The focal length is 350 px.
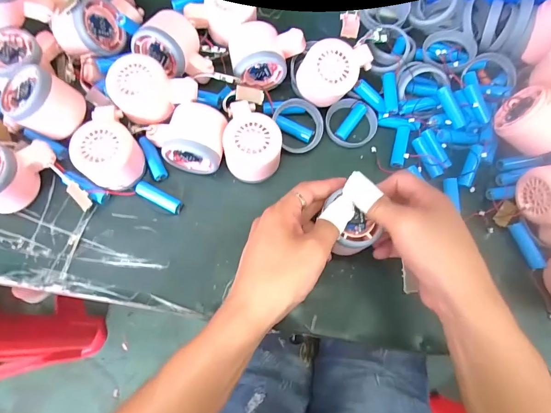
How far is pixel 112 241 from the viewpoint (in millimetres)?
355

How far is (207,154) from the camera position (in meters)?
0.353

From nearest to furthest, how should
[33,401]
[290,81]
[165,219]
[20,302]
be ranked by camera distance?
[165,219]
[290,81]
[20,302]
[33,401]

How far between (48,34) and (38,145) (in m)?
0.135

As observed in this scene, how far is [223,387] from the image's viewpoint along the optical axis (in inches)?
10.37

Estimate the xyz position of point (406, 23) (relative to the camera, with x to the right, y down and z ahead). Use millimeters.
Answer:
(166, -232, 441)

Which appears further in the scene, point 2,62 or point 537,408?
point 2,62

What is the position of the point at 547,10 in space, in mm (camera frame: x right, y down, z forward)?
(298, -215, 381)

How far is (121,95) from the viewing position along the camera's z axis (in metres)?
0.340

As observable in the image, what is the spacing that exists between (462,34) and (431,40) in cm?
3.4

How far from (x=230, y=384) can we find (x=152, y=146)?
24.8 cm

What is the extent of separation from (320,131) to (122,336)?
92.0cm

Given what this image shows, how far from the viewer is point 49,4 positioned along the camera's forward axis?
0.368 m

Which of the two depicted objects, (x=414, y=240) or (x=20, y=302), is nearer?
(x=414, y=240)

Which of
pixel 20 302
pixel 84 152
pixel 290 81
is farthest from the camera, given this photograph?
pixel 20 302

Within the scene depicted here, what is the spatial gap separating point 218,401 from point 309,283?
0.369 feet

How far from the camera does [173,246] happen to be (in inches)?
14.03

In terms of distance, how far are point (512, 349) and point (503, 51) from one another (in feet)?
1.151

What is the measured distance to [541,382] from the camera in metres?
0.231

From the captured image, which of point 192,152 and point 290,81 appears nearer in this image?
point 192,152

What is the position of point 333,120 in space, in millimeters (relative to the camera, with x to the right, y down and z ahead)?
(68, -101, 409)

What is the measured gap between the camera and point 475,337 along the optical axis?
0.249m

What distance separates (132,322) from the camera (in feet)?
3.368
